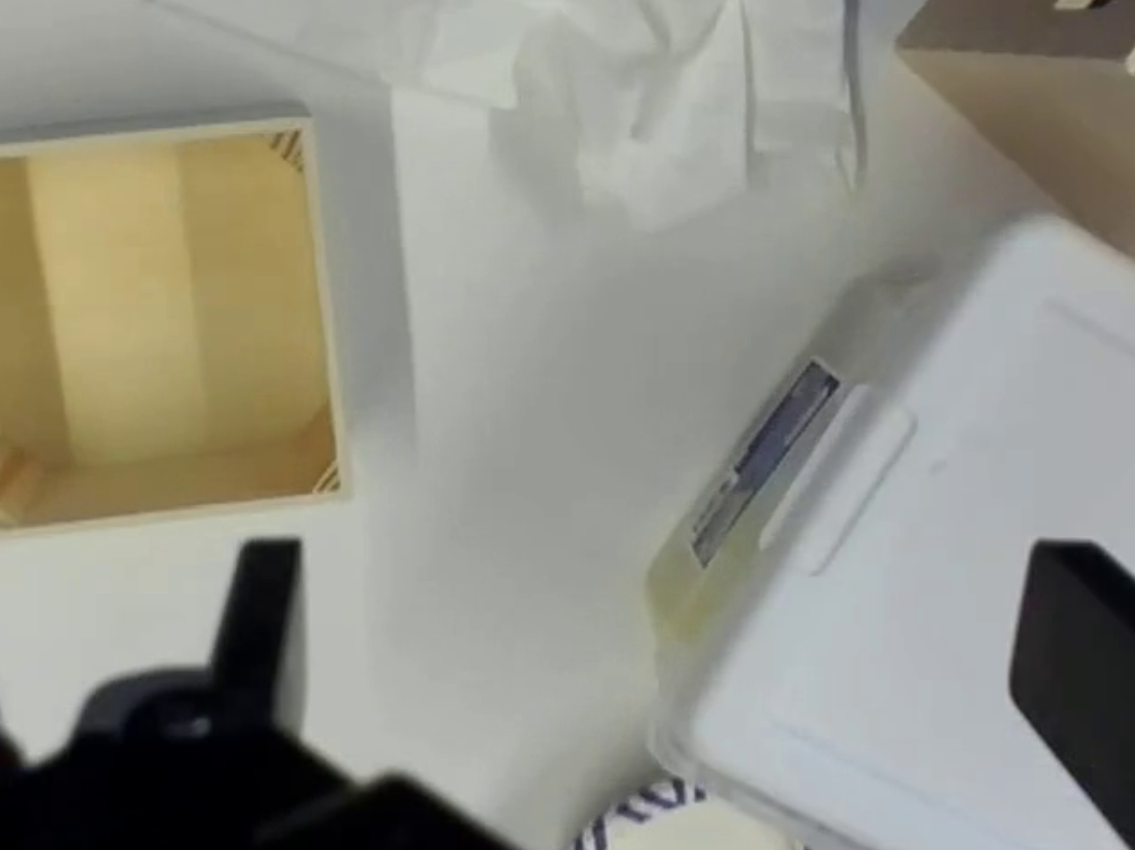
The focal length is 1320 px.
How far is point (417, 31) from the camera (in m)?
0.461
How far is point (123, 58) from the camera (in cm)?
46.5
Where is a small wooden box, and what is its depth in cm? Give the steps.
Position in the image: (121, 332)
Edges: (100, 125), (140, 514)
Size in pixels = sqrt((140 - 100)^2 + (514 - 125)^2) = 391 px
Real size: about 13.5 cm
Distance = focal length * real size / size in pixels = 1320 * 13.5 / 391 = 45.6 cm
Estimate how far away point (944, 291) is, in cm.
40.8
